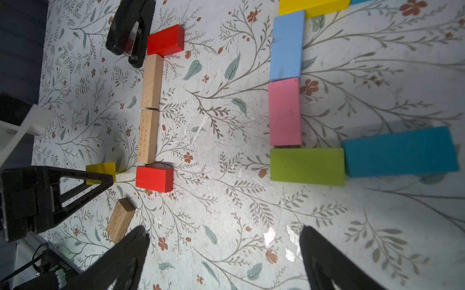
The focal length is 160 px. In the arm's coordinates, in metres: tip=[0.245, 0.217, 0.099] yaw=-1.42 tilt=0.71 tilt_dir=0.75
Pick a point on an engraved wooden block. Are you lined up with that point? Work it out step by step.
Engraved wooden block: pixel (125, 209)
Going straight down, the gripper lands at: (263, 201)
Error right in the image ≈ -0.210 m
Error up in the image ≈ -0.032 m
Image right, in the arm's axes = (cos(yaw), sin(yaw)) = (cos(-1.42), sin(-1.42)) = (0.150, -0.989)
Image up, in the arm's axes = (-sin(yaw), cos(yaw)) = (0.989, 0.150)
Move = error right × image right + error up × image up = -0.210 × (0.150, -0.989) + (-0.032) × (0.989, 0.150) = (-0.063, 0.203) m
New position = tip + move = (0.245, 0.217) + (-0.063, 0.203) = (0.182, 0.420) m
Length of the move = √((-0.063)² + 0.203²) = 0.213 m
Lined up (within 0.02 m)? 0.213 ≥ 0.02, so no
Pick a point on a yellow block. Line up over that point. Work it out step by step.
Yellow block: pixel (107, 168)
Going straight down, the gripper lands at: (263, 201)
Error right in the image ≈ -0.233 m
Error up in the image ≈ 0.027 m
Image right, in the arm's axes = (cos(yaw), sin(yaw)) = (cos(-1.42), sin(-1.42)) = (0.150, -0.989)
Image up, in the arm's axes = (-sin(yaw), cos(yaw)) = (0.989, 0.150)
Move = error right × image right + error up × image up = -0.233 × (0.150, -0.989) + 0.027 × (0.989, 0.150) = (-0.008, 0.234) m
New position = tip + move = (0.245, 0.217) + (-0.008, 0.234) = (0.237, 0.451) m
Length of the move = √((-0.008)² + 0.234²) = 0.234 m
Lined up before the move (within 0.02 m)? 0.234 ≥ 0.02, so no
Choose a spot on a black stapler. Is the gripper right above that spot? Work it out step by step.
Black stapler: pixel (129, 28)
Going straight down, the gripper lands at: (263, 201)
Error right in the image ≈ -0.189 m
Error up in the image ≈ 0.225 m
Image right, in the arm's axes = (cos(yaw), sin(yaw)) = (cos(-1.42), sin(-1.42)) = (0.150, -0.989)
Image up, in the arm's axes = (-sin(yaw), cos(yaw)) = (0.989, 0.150)
Move = error right × image right + error up × image up = -0.189 × (0.150, -0.989) + 0.225 × (0.989, 0.150) = (0.194, 0.221) m
New position = tip + move = (0.245, 0.217) + (0.194, 0.221) = (0.439, 0.438) m
Length of the move = √(0.194² + 0.221²) = 0.294 m
Lined up (within 0.02 m)? 0.294 ≥ 0.02, so no
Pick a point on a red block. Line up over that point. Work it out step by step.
Red block: pixel (165, 42)
Going straight down, the gripper lands at: (263, 201)
Error right in the image ≈ -0.132 m
Error up in the image ≈ 0.196 m
Image right, in the arm's axes = (cos(yaw), sin(yaw)) = (cos(-1.42), sin(-1.42)) = (0.150, -0.989)
Image up, in the arm's axes = (-sin(yaw), cos(yaw)) = (0.989, 0.150)
Move = error right × image right + error up × image up = -0.132 × (0.150, -0.989) + 0.196 × (0.989, 0.150) = (0.174, 0.160) m
New position = tip + move = (0.245, 0.217) + (0.174, 0.160) = (0.419, 0.377) m
Length of the move = √(0.174² + 0.160²) = 0.236 m
Lined up before the move (within 0.02 m)? 0.236 ≥ 0.02, so no
